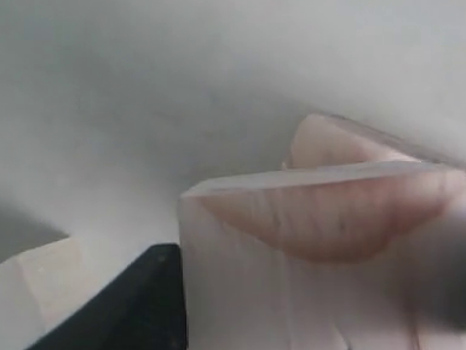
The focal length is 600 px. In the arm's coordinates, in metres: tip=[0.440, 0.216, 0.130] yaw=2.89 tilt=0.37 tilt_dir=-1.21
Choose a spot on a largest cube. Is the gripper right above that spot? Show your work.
Largest cube: at (331, 305)
Going straight down, the gripper lands at: (330, 286)
Error right in the picture ≈ 0.001 m
Error up in the picture ≈ -0.002 m
Picture right, in the arm's axes = (cos(yaw), sin(yaw)) = (cos(2.89), sin(2.89)) = (-0.969, 0.249)
Picture up, in the arm's axes = (-sin(yaw), cos(yaw)) = (-0.249, -0.969)
Move = error right × picture right + error up × picture up = 0.001 × (-0.969, 0.249) + (-0.002) × (-0.249, -0.969) = (0.000, 0.002) m
Goal = tip + move = (0.440, 0.216) + (0.000, 0.002) = (0.440, 0.218) m
Length of the move = √(0.000² + 0.002²) = 0.002 m
Lined up (within 0.02 m)? 0.002 < 0.02, so yes
